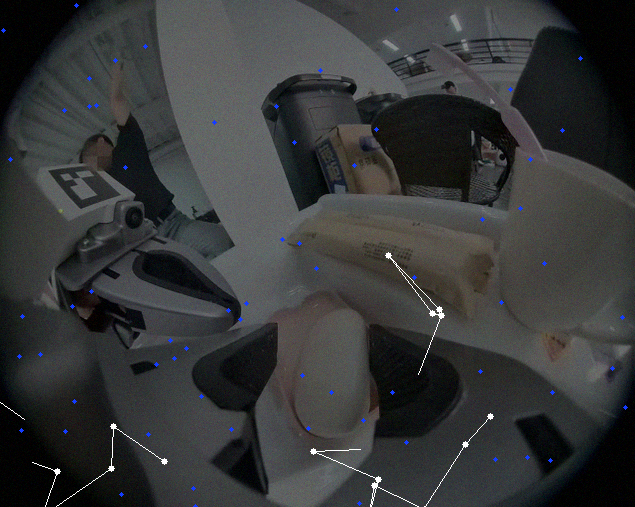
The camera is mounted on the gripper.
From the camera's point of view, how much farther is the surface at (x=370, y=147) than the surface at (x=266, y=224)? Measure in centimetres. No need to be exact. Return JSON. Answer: {"answer_cm": 11}
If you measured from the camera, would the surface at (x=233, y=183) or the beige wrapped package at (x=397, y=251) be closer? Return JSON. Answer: {"answer": "beige wrapped package at (x=397, y=251)"}
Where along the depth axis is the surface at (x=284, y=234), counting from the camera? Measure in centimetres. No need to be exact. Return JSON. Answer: {"answer_cm": 23}
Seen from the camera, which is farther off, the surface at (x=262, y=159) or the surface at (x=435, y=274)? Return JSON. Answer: {"answer": "surface at (x=262, y=159)"}
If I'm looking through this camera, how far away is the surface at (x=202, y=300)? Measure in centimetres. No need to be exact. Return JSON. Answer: {"answer_cm": 9}
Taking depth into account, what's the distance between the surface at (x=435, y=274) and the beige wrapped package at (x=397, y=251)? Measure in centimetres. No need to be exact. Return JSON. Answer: {"answer_cm": 3}
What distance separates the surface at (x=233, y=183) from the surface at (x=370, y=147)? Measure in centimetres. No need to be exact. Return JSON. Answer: {"answer_cm": 60}
